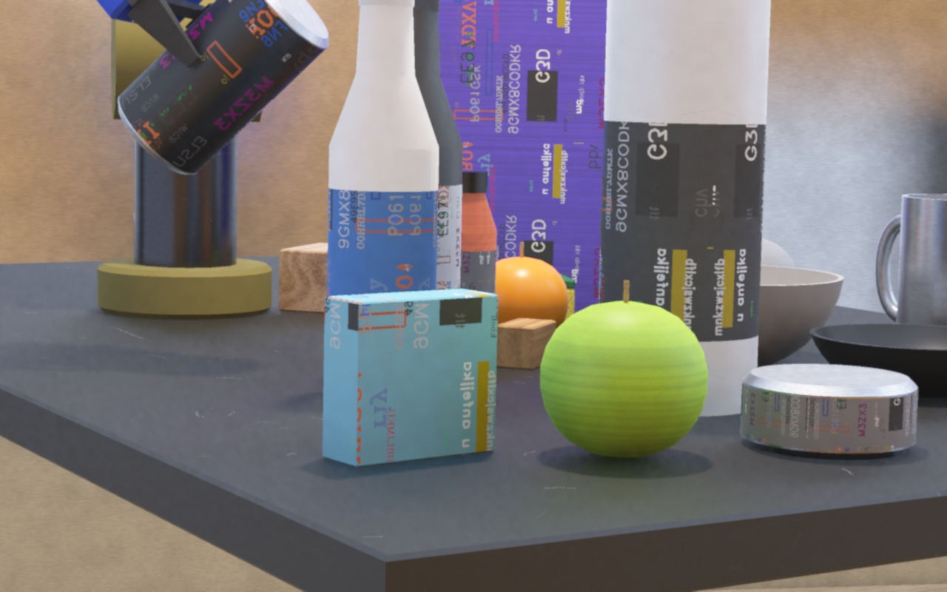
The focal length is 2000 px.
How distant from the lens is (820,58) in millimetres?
3814

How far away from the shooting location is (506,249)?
4.939ft

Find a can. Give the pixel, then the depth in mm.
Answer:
(222, 81), 1178 mm

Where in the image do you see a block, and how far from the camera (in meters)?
(523, 342), 1.223 meters

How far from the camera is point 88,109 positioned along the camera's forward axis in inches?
140.43

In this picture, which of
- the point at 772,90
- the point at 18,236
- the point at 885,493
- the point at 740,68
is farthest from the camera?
the point at 772,90

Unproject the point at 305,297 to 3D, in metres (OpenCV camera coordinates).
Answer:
(-0.126, 0.001, 1.500)

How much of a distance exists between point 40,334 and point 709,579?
25.87 inches

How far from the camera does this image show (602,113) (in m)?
1.493

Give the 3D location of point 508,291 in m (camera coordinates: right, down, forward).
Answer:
(0.023, -0.003, 1.303)

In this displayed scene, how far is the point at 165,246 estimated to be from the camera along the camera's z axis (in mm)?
1459

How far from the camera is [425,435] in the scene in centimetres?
92.3

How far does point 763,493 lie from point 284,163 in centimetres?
283.8

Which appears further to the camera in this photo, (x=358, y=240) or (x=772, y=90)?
(x=772, y=90)

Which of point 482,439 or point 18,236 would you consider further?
point 18,236

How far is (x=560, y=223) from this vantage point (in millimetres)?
1502

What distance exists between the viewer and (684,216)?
1.052 m

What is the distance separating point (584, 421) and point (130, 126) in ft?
1.345

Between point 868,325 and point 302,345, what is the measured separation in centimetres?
36.5
